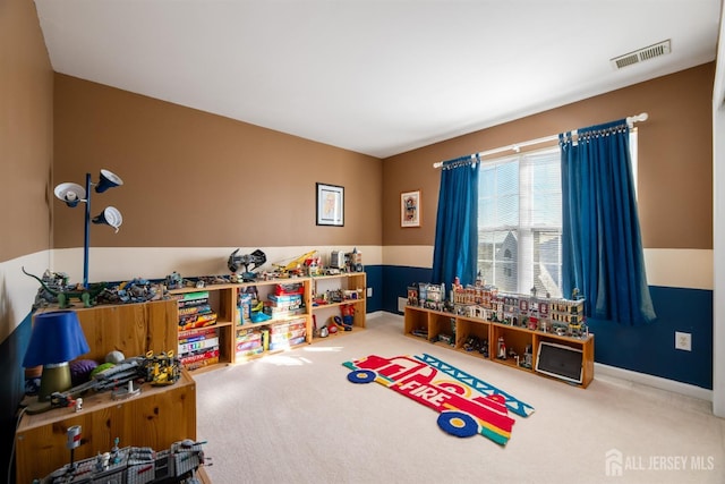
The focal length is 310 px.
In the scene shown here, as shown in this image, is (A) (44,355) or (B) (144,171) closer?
(A) (44,355)

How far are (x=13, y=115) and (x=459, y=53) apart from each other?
2.53m

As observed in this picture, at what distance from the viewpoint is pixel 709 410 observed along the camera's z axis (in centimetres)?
214

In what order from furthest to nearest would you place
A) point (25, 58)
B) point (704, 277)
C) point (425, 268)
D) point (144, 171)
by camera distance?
1. point (425, 268)
2. point (144, 171)
3. point (704, 277)
4. point (25, 58)

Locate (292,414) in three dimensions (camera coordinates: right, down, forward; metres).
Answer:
(-0.49, 1.21, 2.15)

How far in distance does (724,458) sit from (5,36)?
406 centimetres

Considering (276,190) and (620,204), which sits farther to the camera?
(276,190)

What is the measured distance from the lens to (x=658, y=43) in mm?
2082

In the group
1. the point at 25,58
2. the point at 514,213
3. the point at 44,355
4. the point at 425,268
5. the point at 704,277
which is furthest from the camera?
the point at 425,268

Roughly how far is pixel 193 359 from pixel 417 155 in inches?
144

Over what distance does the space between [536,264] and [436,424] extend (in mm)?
2033

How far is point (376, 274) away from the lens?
482cm

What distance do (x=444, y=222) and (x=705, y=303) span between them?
2.33m

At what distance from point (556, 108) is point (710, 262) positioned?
5.87ft

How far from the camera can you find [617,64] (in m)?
2.31

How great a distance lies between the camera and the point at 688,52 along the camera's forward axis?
2.19 meters

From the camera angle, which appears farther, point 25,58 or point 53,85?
point 53,85

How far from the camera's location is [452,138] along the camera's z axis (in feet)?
13.0

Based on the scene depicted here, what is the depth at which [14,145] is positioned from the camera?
1385 millimetres

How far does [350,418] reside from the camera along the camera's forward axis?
6.88 ft

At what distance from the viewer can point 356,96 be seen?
2.88 meters

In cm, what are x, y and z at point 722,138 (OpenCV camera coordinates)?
(239, -69, 204)

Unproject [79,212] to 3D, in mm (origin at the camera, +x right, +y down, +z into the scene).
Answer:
(-2347, -245, 2543)
